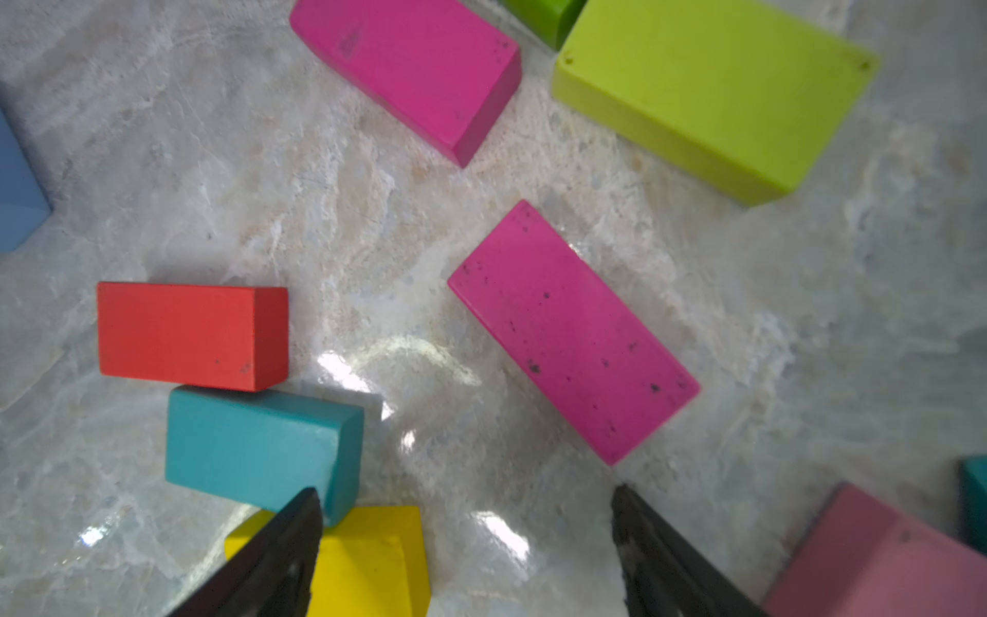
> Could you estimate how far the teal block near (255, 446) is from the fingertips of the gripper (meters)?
0.068 m
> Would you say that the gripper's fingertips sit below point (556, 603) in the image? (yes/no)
no
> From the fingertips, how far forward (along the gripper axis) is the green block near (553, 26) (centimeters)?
4.6 cm
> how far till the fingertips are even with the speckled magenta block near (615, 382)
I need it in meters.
0.007 m
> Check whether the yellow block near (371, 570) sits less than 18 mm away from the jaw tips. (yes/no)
no
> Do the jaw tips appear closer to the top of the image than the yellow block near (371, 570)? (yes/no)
yes
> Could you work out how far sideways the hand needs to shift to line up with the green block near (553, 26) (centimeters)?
right 2.0 cm
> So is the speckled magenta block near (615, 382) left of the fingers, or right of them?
right
